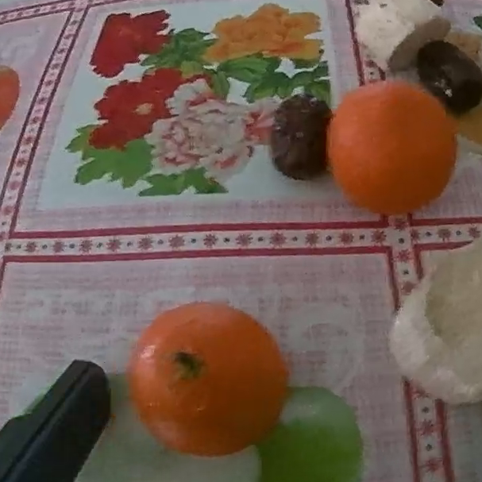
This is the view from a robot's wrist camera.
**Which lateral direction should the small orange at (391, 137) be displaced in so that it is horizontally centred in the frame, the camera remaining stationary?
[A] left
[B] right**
A

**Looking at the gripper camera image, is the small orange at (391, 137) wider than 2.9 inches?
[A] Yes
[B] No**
B

